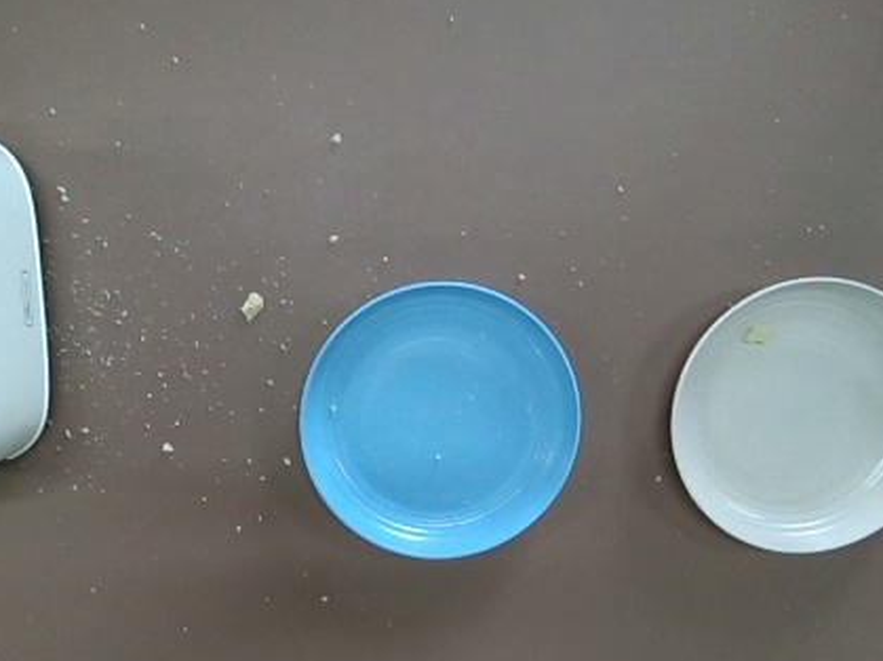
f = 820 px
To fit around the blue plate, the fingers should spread 0.195 m.
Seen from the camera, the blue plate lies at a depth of 0.586 m.
